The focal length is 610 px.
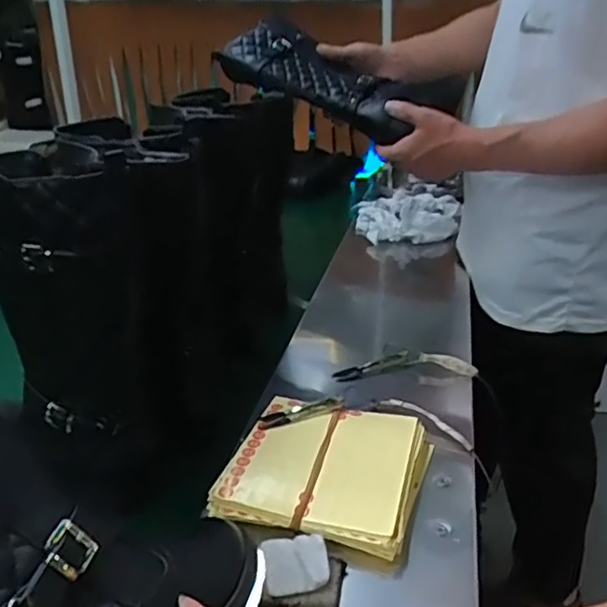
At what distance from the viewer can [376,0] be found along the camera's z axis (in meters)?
1.276

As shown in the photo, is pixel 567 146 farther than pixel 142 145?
Yes

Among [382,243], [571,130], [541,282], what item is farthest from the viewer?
[382,243]

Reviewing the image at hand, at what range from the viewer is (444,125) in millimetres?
798

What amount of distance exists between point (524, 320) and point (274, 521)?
1.816 feet

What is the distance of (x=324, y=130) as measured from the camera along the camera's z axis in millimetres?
1552

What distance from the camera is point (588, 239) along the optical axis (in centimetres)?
86.3

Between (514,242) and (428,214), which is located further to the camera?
(428,214)

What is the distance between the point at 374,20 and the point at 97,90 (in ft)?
2.967

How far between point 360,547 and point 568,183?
1.910 feet

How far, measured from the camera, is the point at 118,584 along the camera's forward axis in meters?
0.317

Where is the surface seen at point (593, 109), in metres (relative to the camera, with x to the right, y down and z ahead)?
(0.332, -0.222, 0.696)

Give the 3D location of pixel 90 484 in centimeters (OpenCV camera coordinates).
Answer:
(-21.8, 18.6, 62.4)

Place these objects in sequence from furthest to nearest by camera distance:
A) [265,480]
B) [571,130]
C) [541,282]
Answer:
[541,282] → [571,130] → [265,480]

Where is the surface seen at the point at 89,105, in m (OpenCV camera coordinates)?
(-0.652, -0.603, 1.857)

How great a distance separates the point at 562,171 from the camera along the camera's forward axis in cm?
81.6

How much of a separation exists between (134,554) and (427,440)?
382mm

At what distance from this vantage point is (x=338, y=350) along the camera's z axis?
6.073ft

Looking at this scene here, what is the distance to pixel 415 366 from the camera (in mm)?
764

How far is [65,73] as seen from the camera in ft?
5.446

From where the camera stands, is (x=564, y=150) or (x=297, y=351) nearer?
(x=564, y=150)

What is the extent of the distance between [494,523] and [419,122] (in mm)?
835

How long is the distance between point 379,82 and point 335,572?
0.679 m
